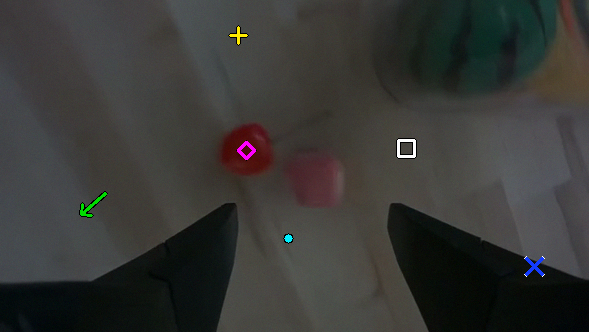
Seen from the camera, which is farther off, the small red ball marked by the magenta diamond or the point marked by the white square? the point marked by the white square
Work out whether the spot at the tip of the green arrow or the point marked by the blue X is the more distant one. the spot at the tip of the green arrow
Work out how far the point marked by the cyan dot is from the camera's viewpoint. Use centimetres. about 15.9 centimeters
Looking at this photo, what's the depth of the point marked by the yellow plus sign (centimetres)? about 14.5 centimeters
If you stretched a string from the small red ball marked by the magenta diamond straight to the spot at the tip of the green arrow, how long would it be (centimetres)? about 8.7 centimeters
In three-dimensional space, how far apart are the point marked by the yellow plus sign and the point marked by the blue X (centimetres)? about 14.2 centimeters
